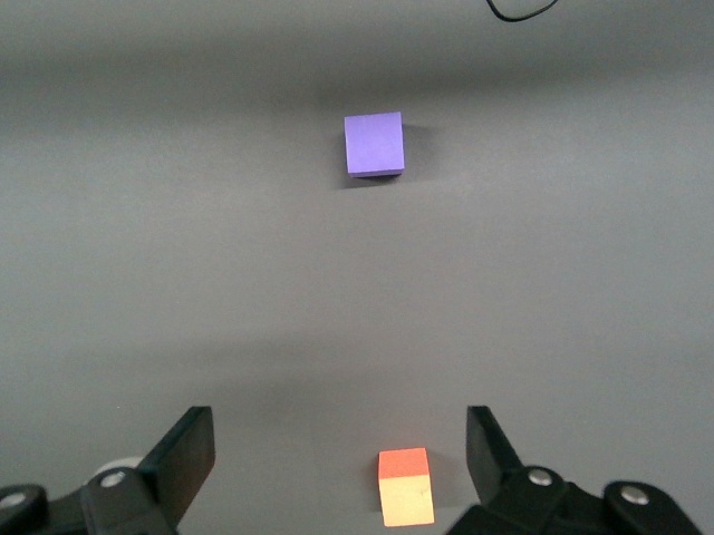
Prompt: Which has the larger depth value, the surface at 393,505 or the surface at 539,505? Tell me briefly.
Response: It would be the surface at 393,505.

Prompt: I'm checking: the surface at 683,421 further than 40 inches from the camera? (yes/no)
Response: No

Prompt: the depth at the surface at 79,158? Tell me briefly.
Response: 21.2 inches, roughly.

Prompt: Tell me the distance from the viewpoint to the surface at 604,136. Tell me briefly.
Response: Roughly 19.8 inches.

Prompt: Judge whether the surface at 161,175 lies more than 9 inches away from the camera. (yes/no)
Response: Yes

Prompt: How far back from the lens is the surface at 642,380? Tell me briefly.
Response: Around 21.1 inches.

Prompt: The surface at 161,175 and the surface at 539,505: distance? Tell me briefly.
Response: approx 21.8 inches

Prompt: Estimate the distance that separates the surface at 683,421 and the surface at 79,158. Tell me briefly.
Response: It's about 32.7 inches.

